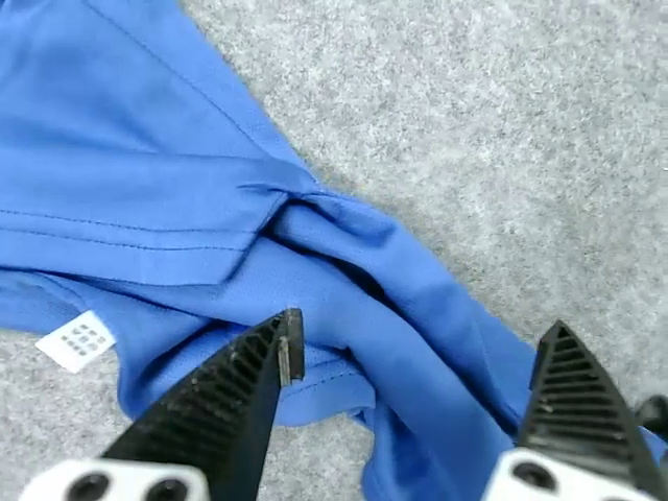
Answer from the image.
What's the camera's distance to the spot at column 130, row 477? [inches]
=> 2.8 inches
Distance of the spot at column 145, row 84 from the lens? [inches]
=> 7.8 inches
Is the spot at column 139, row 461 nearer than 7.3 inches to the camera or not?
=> yep
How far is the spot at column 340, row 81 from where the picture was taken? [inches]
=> 7.8 inches
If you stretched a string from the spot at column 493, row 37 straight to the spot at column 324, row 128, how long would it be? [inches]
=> 3.1 inches
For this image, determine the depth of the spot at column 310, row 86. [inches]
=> 7.8 inches
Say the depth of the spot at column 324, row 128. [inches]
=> 7.9 inches
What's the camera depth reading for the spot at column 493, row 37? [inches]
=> 7.8 inches
